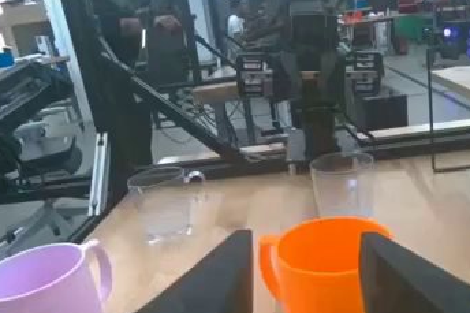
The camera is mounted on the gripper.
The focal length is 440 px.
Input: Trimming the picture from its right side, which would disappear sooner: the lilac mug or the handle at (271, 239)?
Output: the handle
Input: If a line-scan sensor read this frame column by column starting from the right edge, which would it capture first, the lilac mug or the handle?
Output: the handle
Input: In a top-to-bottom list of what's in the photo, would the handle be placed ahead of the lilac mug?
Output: yes
